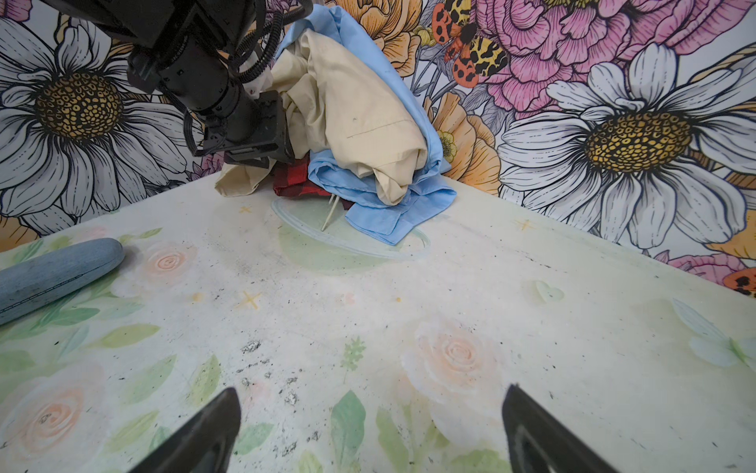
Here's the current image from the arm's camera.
the cloth at pixel column 387, row 222 L/R - right
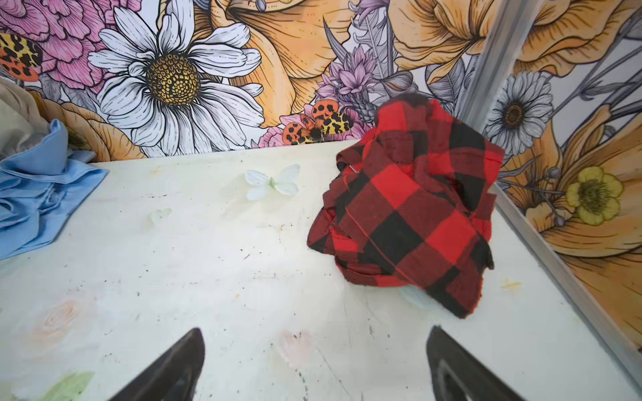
the cloth at pixel column 402, row 223 L/R - right
